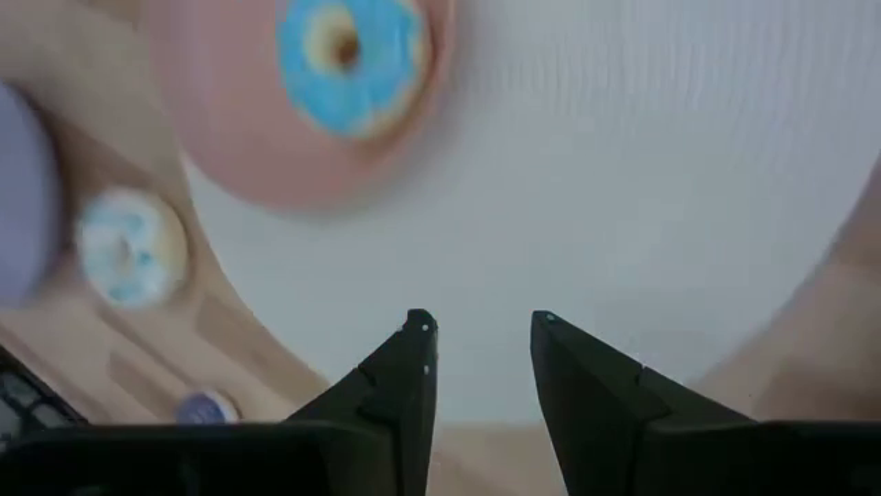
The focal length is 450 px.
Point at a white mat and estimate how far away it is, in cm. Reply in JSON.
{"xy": [661, 207], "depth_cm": 20.1}
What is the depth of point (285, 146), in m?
0.26
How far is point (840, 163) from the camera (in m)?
0.18
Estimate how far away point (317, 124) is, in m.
0.22
